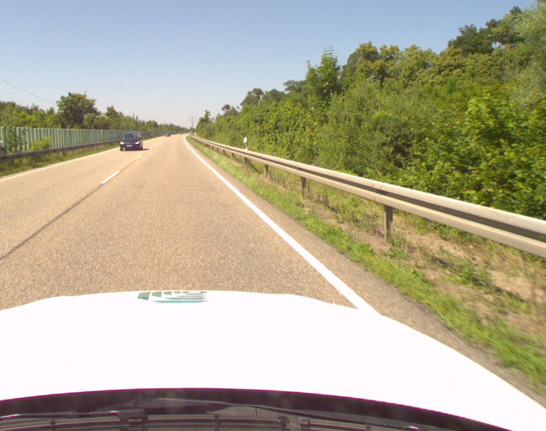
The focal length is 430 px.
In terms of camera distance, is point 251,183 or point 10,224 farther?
point 251,183

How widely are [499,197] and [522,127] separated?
4.52ft

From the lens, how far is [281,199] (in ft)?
31.9

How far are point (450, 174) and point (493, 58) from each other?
4522 cm

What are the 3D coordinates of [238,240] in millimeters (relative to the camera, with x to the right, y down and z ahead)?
(-530, 347, 6277)

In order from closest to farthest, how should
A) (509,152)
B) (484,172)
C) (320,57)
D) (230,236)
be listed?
(230,236) < (509,152) < (484,172) < (320,57)

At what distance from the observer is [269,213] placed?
27.1 feet

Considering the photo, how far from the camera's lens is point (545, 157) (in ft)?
26.6

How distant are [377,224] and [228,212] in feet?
9.58

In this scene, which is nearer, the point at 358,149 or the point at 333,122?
the point at 358,149

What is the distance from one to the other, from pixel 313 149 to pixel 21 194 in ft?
38.4

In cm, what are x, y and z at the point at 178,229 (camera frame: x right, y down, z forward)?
(-147, 24, 665)

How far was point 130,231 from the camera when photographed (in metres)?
6.36

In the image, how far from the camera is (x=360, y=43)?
69362 mm

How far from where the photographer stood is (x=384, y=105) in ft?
46.5

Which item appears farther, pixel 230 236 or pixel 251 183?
pixel 251 183

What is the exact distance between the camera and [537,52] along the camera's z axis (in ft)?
53.2

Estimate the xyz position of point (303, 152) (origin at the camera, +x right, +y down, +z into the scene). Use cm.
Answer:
(125, -281, 1977)

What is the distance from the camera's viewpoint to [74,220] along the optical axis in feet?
22.9

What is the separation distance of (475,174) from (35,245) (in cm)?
876

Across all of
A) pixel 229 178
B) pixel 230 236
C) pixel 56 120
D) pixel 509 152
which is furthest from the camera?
pixel 56 120

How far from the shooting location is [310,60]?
18.3 meters

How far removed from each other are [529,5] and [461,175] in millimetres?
8753
